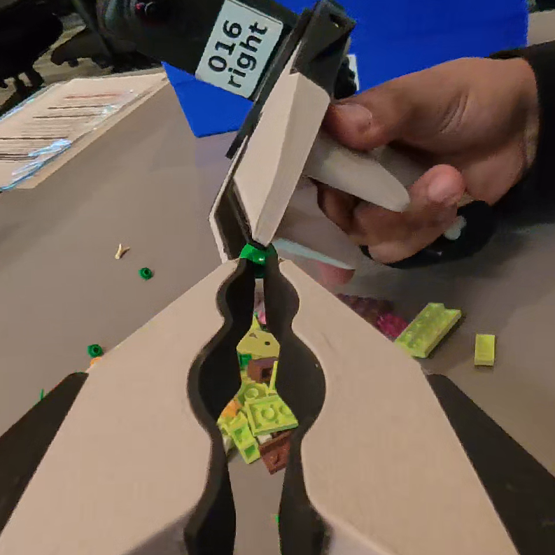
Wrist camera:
Pixel (45, 474) is at a depth of 2.9 in.
For pixel (235, 120) versus pixel (278, 215), closer to the camera is pixel (278, 215).
The front-to-back separation from pixel (371, 163) back to pixel (437, 23) is 9.5 in.
From the viewpoint of this photo, pixel (108, 470) is 3.0 in away.
A string stretched from pixel (278, 215) to pixel (45, 474) would measure 3.9 in.
The direct distance between pixel (437, 23) and pixel (108, 470) works out to 17.8 in.
